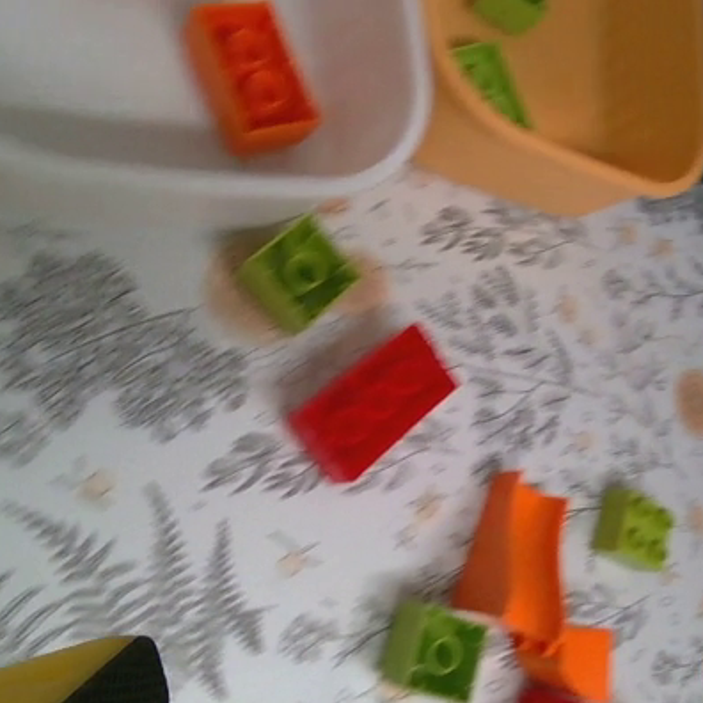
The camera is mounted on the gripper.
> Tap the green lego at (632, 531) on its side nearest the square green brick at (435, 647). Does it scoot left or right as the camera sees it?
right
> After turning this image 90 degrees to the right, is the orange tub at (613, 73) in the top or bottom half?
bottom
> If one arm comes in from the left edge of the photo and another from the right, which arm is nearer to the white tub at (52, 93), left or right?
left
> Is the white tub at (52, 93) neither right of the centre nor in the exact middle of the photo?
yes
